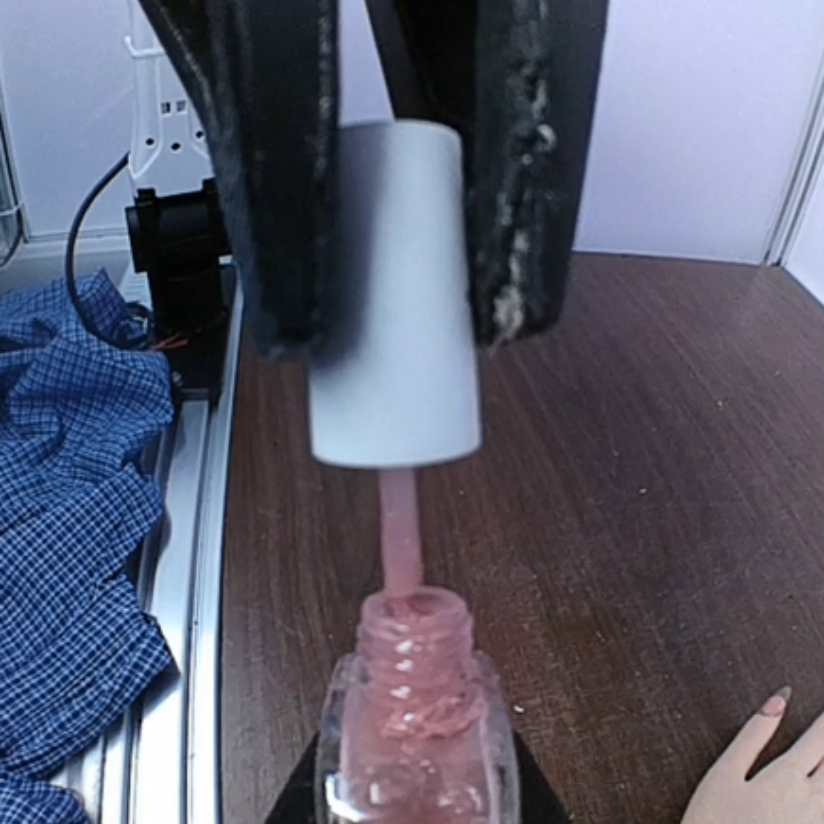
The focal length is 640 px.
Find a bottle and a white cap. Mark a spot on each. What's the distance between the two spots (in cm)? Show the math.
Bottle: at (418, 790), depth ≈ 5.8 cm
White cap: at (392, 380), depth ≈ 5.3 cm
Difference in the image plane ≈ 4.1 cm
Depth difference = 5.8 - 5.3 = 0.5 cm
Total distance = √(difference in the image plane² + depth difference²) = √(4.1² + 0.5²) = 4.1 cm
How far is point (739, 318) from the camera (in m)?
0.645
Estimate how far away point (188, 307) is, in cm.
50.1
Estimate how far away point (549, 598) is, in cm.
36.7
